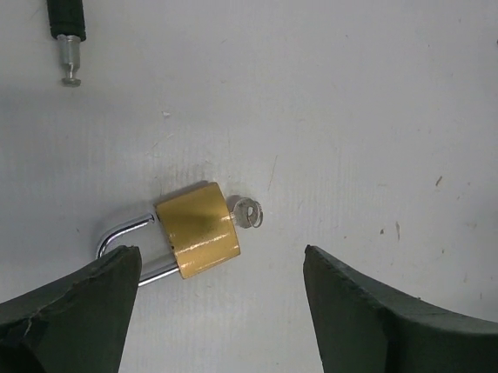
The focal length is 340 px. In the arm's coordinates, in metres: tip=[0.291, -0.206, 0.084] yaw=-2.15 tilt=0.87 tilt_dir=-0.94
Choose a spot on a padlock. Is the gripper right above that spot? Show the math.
Padlock: pixel (197, 221)
Where the gripper would land: (189, 237)
Offset right in the picture: about 0.005 m
Offset up in the picture: about 0.009 m
Picture right, in the arm's axes = (cos(yaw), sin(yaw)) = (cos(-2.15), sin(-2.15)) = (-0.547, -0.837)
Picture up, in the arm's axes = (-sin(yaw), cos(yaw)) = (0.837, -0.547)
Move = offset right * picture right + offset up * picture up = 0.005 * (-0.547, -0.837) + 0.009 * (0.837, -0.547) = (0.005, -0.009) m
Target = tip + move = (0.291, -0.206) + (0.005, -0.009) = (0.296, -0.215) m
Distance to move = sqrt(0.005^2 + (-0.009)^2) = 0.010 m
Lined up (within 0.02 m)? 0.010 < 0.02, so yes
